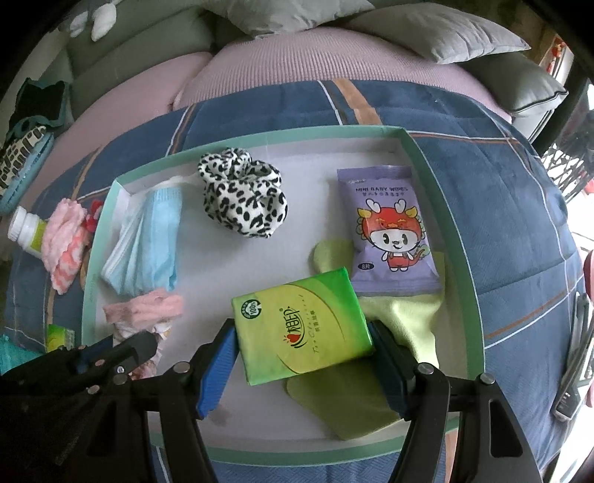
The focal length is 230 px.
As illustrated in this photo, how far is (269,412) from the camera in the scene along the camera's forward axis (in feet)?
0.397

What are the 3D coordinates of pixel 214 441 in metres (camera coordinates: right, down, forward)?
(-0.060, 0.124, 0.113)

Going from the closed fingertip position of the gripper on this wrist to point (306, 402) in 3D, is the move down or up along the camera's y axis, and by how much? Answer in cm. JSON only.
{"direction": "down", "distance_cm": 5.0}

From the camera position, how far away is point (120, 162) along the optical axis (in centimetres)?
21.8

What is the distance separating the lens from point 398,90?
0.762 ft

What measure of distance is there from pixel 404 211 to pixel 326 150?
0.088 m

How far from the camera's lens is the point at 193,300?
0.148 metres

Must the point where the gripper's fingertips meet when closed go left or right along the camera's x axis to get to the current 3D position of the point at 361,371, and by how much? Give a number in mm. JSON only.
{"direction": "right", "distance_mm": 30}

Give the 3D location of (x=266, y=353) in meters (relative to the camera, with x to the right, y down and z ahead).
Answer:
(-0.016, 0.042, 0.097)

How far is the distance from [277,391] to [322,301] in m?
0.069

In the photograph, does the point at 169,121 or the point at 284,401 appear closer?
the point at 284,401

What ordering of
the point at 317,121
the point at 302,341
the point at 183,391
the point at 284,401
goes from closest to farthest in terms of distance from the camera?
1. the point at 183,391
2. the point at 302,341
3. the point at 284,401
4. the point at 317,121

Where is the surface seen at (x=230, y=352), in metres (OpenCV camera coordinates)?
(-0.033, 0.042, 0.097)

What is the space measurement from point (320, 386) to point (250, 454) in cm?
6.5

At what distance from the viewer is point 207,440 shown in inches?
4.45

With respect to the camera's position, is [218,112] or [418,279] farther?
[218,112]

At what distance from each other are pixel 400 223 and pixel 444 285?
5.1 centimetres

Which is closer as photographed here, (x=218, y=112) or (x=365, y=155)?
(x=365, y=155)

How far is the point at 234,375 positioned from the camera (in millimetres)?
130

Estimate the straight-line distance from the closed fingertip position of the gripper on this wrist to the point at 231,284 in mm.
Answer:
57

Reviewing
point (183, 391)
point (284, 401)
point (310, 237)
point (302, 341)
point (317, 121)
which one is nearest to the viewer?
point (183, 391)

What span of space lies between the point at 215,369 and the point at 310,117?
24.1cm

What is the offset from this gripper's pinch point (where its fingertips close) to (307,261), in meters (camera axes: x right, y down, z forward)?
(0.003, -0.036, 0.022)

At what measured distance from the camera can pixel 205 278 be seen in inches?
6.00

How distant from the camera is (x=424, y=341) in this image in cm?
10.6

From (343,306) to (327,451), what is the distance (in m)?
0.091

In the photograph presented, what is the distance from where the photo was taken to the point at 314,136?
169mm
